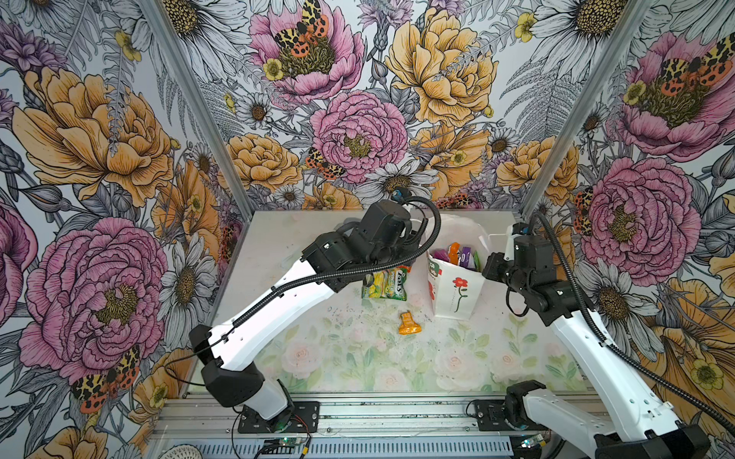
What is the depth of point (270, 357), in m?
0.851
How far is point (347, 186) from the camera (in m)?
1.168
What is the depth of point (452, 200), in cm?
124.5
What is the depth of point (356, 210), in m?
1.258
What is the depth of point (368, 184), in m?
1.160
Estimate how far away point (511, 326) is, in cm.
92.1
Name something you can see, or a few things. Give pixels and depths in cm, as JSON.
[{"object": "purple Fox's candy bag", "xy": [464, 255], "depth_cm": 85.7}, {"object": "small orange snack packet", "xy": [408, 326], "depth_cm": 90.0}]
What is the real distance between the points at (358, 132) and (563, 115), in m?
0.683
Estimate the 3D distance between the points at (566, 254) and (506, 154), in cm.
41.7
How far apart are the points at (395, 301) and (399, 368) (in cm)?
20.6
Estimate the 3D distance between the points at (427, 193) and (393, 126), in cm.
33.5
